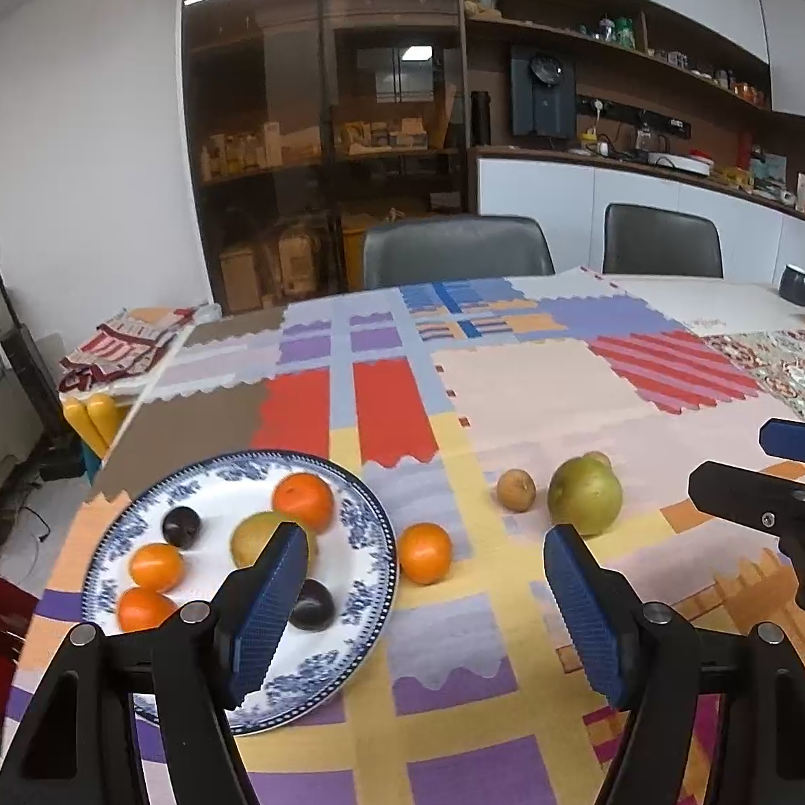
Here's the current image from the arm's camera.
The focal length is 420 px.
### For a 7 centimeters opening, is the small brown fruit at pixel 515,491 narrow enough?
Yes.

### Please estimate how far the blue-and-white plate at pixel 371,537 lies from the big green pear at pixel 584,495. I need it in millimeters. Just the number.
129

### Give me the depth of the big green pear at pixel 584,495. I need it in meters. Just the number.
0.231

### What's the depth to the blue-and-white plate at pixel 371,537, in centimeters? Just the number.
24.6

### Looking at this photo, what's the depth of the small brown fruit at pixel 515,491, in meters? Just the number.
0.261

